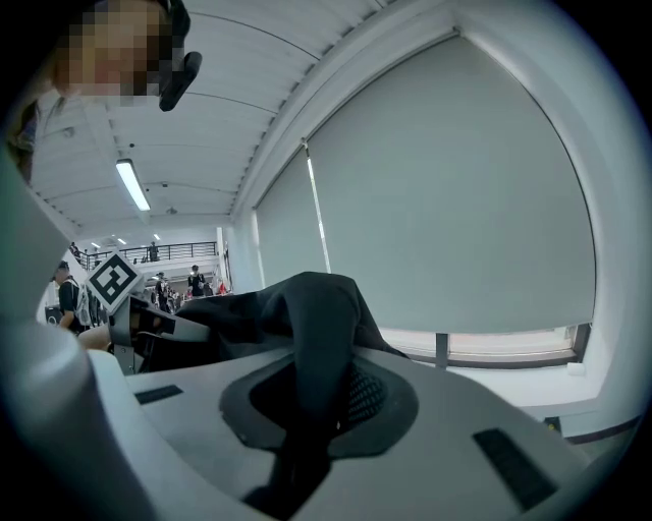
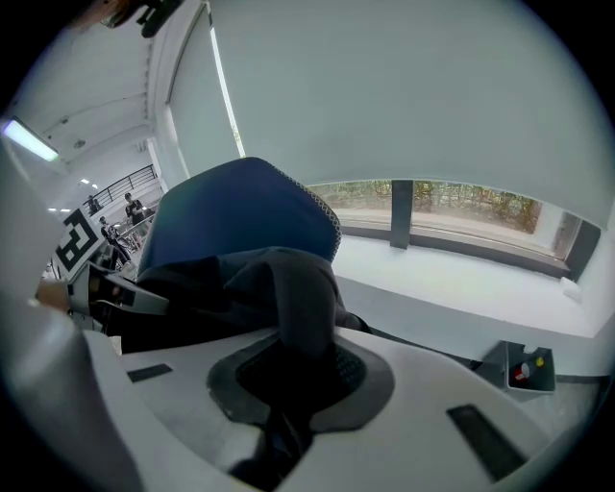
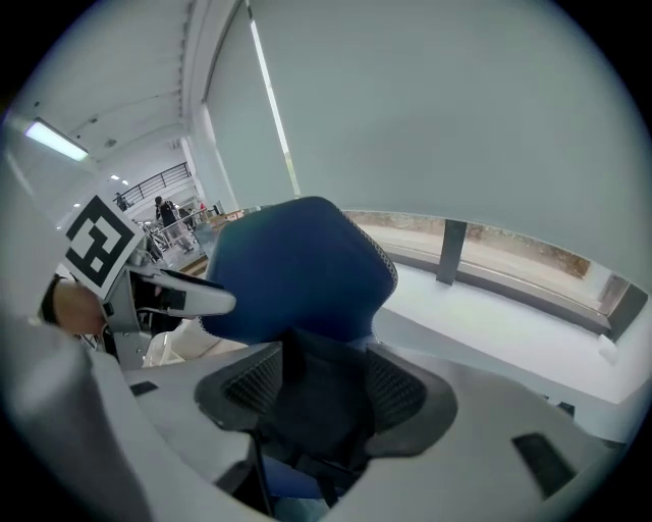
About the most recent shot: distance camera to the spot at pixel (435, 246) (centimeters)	65.9
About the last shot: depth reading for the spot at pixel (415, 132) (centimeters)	33.6
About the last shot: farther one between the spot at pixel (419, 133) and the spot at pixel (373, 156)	spot at pixel (373, 156)
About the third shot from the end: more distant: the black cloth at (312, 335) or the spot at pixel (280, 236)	spot at pixel (280, 236)
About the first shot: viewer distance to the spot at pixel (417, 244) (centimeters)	78.0
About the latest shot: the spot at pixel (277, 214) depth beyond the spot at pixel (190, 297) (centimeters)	17.5
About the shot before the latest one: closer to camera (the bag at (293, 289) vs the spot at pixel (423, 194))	bag at (293, 289)
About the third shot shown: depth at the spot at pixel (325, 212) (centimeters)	29.7
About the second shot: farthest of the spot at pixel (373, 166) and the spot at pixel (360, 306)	spot at pixel (360, 306)
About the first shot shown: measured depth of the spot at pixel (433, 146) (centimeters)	62.3
